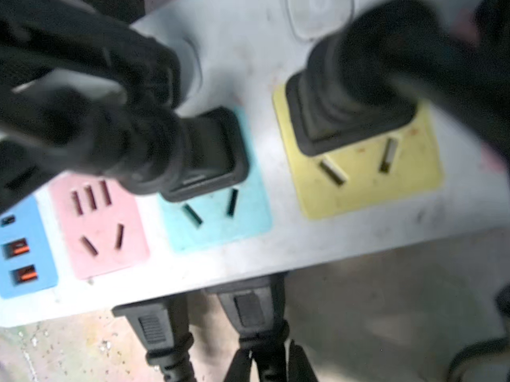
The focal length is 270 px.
L/R of the black plug at (207, 151) w.r.t. gripper: Left.
the black plug at (207, 151) up/down offset (gripper frame): 6.8 cm up.
